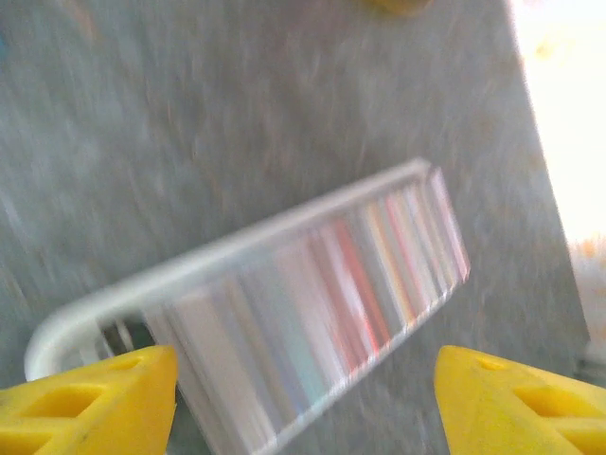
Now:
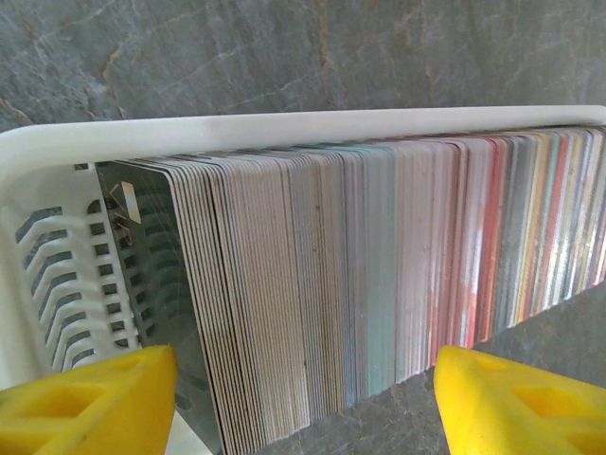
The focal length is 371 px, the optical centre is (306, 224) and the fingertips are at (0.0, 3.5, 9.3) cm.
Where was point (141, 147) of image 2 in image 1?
[124, 300]
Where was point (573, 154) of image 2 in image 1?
[398, 204]
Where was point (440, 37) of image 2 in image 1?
[295, 152]
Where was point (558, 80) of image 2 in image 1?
[394, 146]
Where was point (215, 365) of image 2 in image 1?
[195, 405]
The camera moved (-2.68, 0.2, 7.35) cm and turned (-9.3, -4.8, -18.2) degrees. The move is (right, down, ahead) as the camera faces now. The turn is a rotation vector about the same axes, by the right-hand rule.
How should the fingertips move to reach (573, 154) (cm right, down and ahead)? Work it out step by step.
Match in image 1: (398, 204)
Lens distortion: small
Corrected for the turn = (398, 204) rotated by (9.3, 4.8, 18.2) degrees = (445, 179)
Disparity in x = 445 - 573 = -128 px
Pixels from centre = 445 - 306 = 139 px
Depth = (focal length * move right - pixels from centre * move ahead) / disparity = (371 * (-2.68) - 139 * 7.35) / (-128) = (-994.28 - 1021.65) / (-128) = -2015.93 / (-128) = 15.7 cm
Right of the camera = (x - centre x) * depth / focal length = (573 - 306) * 15.7 / 371 = 11.3 cm
Down from the camera = (y - centre y) * depth / focal length = (154 - 224) * 15.7 / 371 = -3.0 cm
From the fingertips = (right, down, depth) - fingertips = (11.3, -3.0, 15.7) - (0.0, 3.5, 9.3) = (11.3, -6.5, 6.4) cm
Would closing now pinch that exact spot? no
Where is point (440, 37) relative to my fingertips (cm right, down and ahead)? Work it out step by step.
Match in image 1: (295, 152)
Lens distortion: small
Corrected for the turn = (295, 152) rotated by (9.3, 4.8, 18.2) degrees = (360, 93)
Disparity in x = 360 - 440 = -80 px
Pixels from centre = 360 - 306 = 54 px
Depth = (focal length * move right - pixels from centre * move ahead) / disparity = (371 * (-2.68) - 54 * 7.35) / (-80) = (-994.28 - 396.9) / (-80) = -1391.18 / (-80) = 17.4 cm
Right of the camera = (x - centre x) * depth / focal length = (440 - 306) * 17.4 / 371 = 6.3 cm
Down from the camera = (y - centre y) * depth / focal length = (37 - 224) * 17.4 / 371 = -8.8 cm
From the fingertips = (right, down, depth) - fingertips = (6.3, -8.8, 17.4) - (0.0, 3.5, 9.3) = (6.3, -12.3, 8.1) cm
Would closing now pinch that exact spot? no
